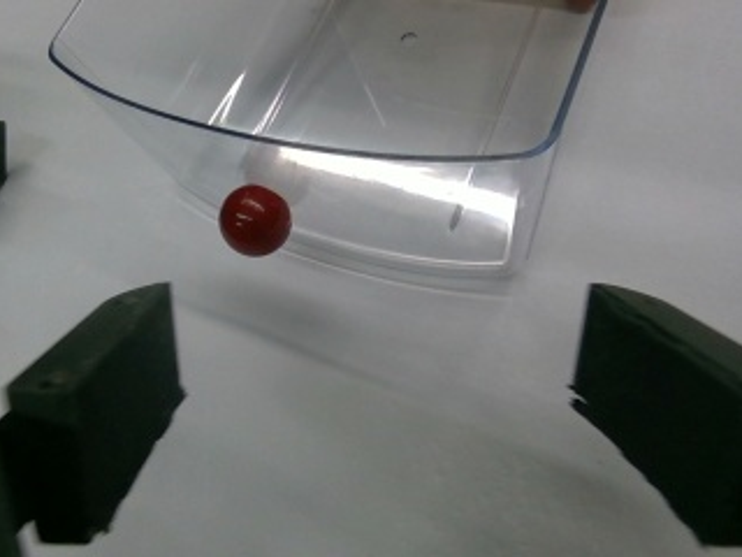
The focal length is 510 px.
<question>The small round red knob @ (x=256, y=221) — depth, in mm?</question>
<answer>The small round red knob @ (x=256, y=221) sits about 118 millimeters away.</answer>
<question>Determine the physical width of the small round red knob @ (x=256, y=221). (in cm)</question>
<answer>roughly 1.7 centimeters</answer>
